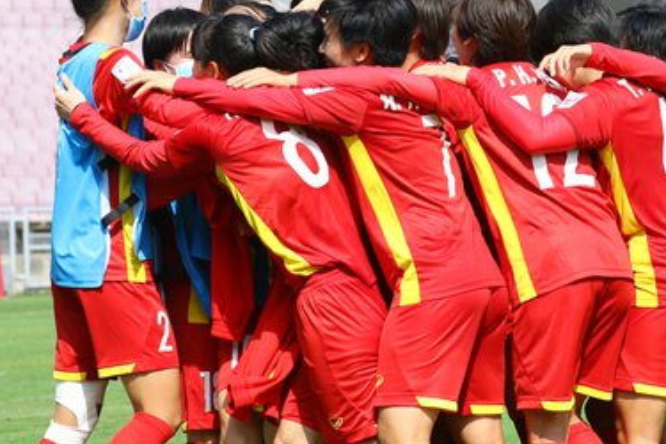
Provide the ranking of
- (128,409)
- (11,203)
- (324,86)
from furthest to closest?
(11,203) > (128,409) > (324,86)

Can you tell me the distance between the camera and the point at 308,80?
1368cm

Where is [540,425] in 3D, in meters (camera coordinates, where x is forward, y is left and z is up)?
(14.11, -0.74, -0.73)

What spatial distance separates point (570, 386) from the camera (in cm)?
1394

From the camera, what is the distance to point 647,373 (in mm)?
14540

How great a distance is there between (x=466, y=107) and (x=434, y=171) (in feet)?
1.03

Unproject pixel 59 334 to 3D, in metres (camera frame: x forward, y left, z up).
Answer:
(14.85, 1.02, -0.42)

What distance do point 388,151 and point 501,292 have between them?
632mm

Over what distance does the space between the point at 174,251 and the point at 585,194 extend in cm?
178

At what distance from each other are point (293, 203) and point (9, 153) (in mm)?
56052

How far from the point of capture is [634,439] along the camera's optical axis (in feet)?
48.1

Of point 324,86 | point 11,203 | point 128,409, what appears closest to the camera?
point 324,86

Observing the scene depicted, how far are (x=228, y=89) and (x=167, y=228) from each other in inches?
56.3

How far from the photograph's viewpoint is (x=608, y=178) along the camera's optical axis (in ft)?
47.6

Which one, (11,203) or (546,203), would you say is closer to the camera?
(546,203)

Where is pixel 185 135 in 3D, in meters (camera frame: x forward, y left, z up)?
(13.77, 0.51, 0.30)

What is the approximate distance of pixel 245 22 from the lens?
14.6 m

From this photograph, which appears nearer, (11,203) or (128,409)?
(128,409)

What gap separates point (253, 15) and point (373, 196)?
64.9 inches

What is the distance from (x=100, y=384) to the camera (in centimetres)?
1484

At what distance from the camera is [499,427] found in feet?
46.2

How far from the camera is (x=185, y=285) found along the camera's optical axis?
49.3 ft
